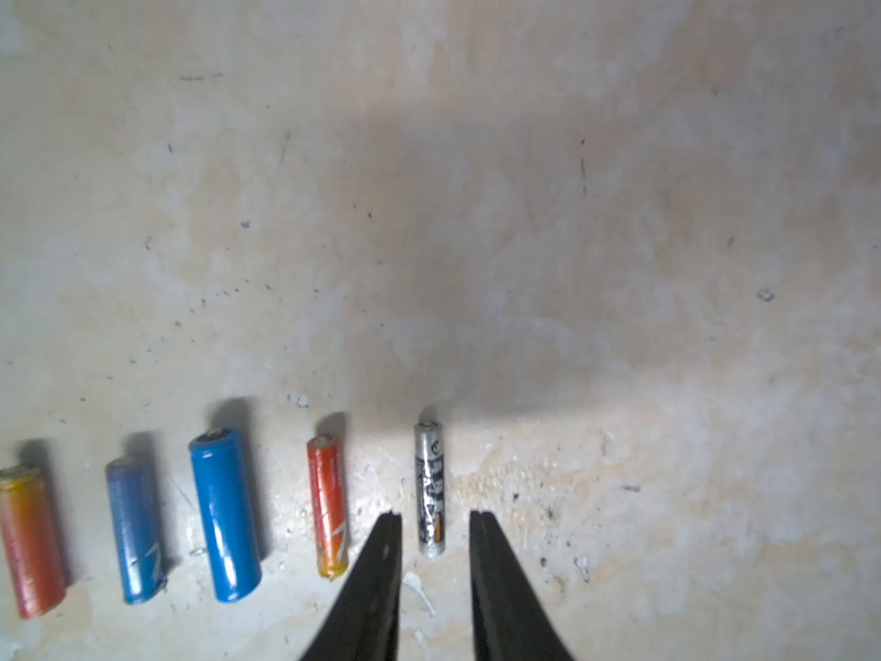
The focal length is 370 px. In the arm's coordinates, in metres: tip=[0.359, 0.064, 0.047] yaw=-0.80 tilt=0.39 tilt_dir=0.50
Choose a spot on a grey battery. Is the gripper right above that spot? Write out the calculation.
Grey battery: at (429, 430)
Spot straight below the gripper: (409, 472)
Gap right in the image ≈ 0.006 m
Gap up in the image ≈ 0.015 m
Image right, in the arm's axes = (cos(yaw), sin(yaw)) = (cos(-0.80), sin(-0.80)) = (0.697, -0.717)
Image up, in the arm's axes = (-sin(yaw), cos(yaw)) = (0.717, 0.697)
Move = gap right · image right + gap up · image up = 0.006 · (0.697, -0.717) + 0.015 · (0.717, 0.697) = (0.015, 0.006) m
Target = tip + move = (0.359, 0.064) + (0.015, 0.006) = (0.374, 0.070) m
Distance to move = √(0.015² + 0.006²) = 0.016 m
Lined up (within 0.02 m)? 0.016 < 0.02, so yes
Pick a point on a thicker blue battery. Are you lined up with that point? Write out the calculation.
Thicker blue battery: at (216, 450)
Spot straight below the gripper: (409, 472)
Gap right in the image ≈ -0.058 m
Gap up in the image ≈ 0.015 m
Image right, in the arm's axes = (cos(yaw), sin(yaw)) = (cos(-0.80), sin(-0.80)) = (0.697, -0.717)
Image up, in the arm's axes = (-sin(yaw), cos(yaw)) = (0.717, 0.697)
Move = gap right · image right + gap up · image up = -0.058 · (0.697, -0.717) + 0.015 · (0.717, 0.697) = (-0.030, 0.052) m
Target = tip + move = (0.359, 0.064) + (-0.030, 0.052) = (0.329, 0.116) m
Distance to move = √((-0.030)² + 0.052²) = 0.060 m
Lined up (within 0.02 m)? 0.060 ≥ 0.02, so no
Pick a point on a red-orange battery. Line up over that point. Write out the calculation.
Red-orange battery: at (18, 485)
Spot straight below the gripper: (409, 472)
Gap right in the image ≈ -0.115 m
Gap up in the image ≈ 0.005 m, after correcting for the viewing angle (in raw pixels, the point is below the landing spot)
Image right, in the arm's axes = (cos(yaw), sin(yaw)) = (cos(-0.80), sin(-0.80)) = (0.697, -0.717)
Image up, in the arm's axes = (-sin(yaw), cos(yaw)) = (0.717, 0.697)
Move = gap right · image right + gap up · image up = -0.115 · (0.697, -0.717) + 0.005 · (0.717, 0.697) = (-0.077, 0.086) m
Target = tip + move = (0.359, 0.064) + (-0.077, 0.086) = (0.282, 0.150) m
Distance to move = √((-0.077)² + 0.086²) = 0.115 m
Lined up before the move (within 0.02 m)? 0.115 ≥ 0.02, so no
